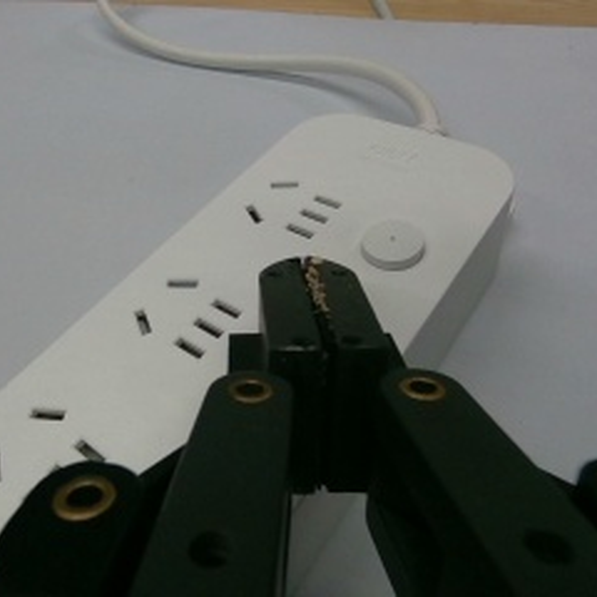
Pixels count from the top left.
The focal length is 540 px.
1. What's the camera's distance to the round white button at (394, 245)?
126 mm
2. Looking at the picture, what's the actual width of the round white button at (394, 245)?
14 mm
